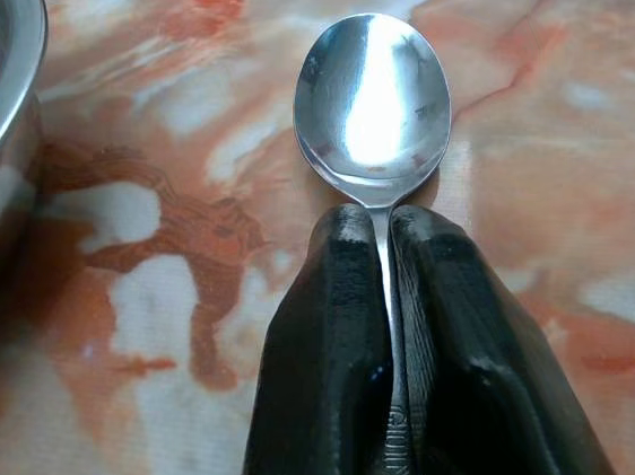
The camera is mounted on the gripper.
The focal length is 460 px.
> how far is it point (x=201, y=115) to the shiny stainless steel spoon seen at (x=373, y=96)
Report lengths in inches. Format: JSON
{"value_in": 2.1}
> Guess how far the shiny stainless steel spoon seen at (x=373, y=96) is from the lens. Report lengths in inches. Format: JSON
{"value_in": 5.0}
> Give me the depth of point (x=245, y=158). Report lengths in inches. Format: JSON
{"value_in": 5.0}
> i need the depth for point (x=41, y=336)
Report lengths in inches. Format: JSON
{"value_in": 3.9}
